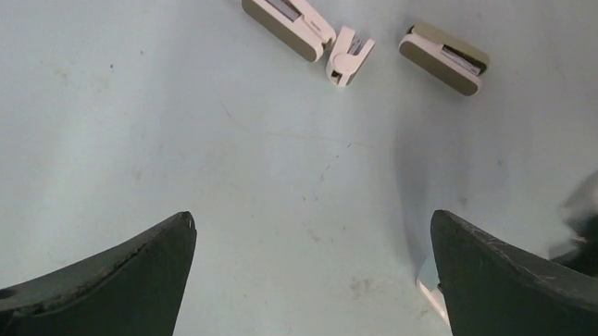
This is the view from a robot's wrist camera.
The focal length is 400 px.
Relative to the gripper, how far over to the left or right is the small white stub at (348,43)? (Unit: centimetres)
3.5 cm to the right.
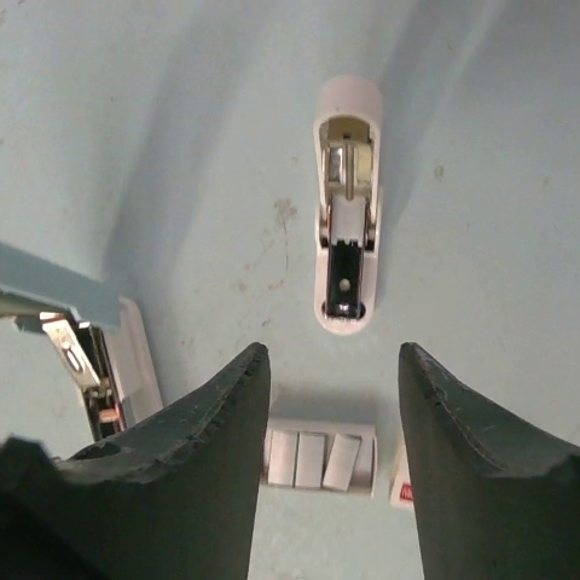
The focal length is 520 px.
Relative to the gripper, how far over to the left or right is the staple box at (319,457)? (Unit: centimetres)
0.6 cm to the left.
